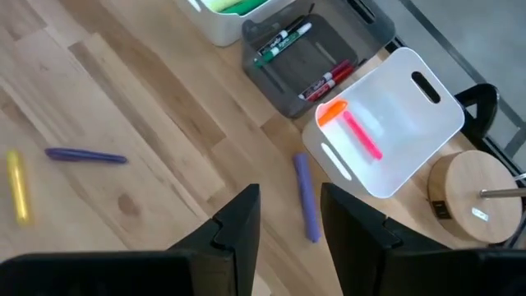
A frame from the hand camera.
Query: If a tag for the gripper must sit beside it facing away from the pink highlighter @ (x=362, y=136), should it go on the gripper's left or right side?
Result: left
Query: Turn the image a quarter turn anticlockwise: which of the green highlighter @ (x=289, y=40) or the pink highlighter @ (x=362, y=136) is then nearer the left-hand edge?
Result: the green highlighter
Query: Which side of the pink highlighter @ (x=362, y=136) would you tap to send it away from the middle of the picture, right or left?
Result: left
